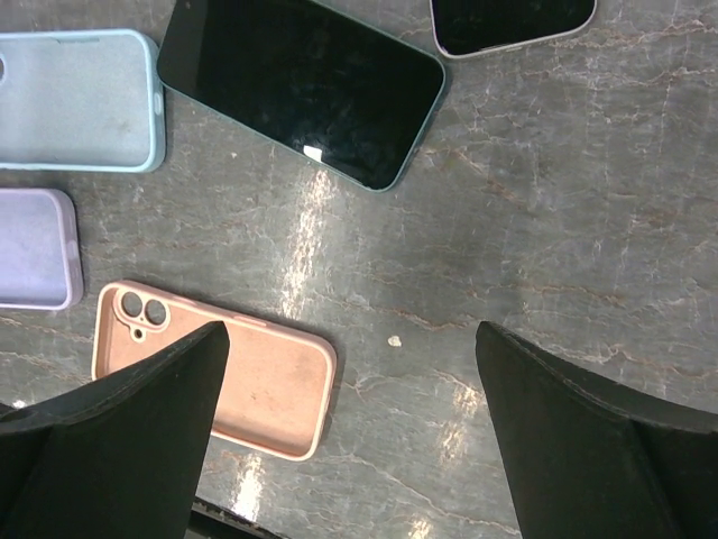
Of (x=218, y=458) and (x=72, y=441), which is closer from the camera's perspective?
(x=72, y=441)

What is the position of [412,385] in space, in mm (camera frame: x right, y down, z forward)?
(31, 63, 242)

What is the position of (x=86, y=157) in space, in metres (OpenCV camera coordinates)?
(-0.162, -0.068, 0.261)

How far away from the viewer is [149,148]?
249 millimetres

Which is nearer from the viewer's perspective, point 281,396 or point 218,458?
point 281,396

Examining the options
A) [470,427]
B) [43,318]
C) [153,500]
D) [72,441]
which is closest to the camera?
[72,441]

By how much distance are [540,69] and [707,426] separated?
188 millimetres

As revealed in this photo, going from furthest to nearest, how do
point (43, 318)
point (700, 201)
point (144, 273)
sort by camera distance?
point (43, 318) > point (144, 273) > point (700, 201)

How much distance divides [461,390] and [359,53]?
0.18 m

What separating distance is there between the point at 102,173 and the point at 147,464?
22.8cm

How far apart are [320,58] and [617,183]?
0.15 metres

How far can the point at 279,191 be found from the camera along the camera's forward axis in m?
0.24

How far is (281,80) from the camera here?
0.732ft

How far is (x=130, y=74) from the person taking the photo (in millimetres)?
247

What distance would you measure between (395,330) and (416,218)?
0.06 meters

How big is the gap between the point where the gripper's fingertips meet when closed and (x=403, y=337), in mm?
95

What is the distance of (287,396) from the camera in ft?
0.84

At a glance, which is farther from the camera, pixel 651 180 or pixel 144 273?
pixel 144 273

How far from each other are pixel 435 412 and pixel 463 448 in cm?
2.5

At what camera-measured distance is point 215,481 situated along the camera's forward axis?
11.03 inches

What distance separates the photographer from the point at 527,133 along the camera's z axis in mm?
210

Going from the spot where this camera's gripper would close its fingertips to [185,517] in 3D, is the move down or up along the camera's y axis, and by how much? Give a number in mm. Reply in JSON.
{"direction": "down", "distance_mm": 43}

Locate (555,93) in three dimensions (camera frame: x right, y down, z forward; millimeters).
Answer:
(94, -83, 205)

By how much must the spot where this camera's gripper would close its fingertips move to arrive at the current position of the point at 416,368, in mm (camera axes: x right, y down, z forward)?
(35, 33, 91)

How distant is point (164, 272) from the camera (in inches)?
10.44

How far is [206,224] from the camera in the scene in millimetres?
254

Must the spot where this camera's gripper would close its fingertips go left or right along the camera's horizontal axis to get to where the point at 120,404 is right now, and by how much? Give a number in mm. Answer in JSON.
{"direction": "left", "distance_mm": 43}
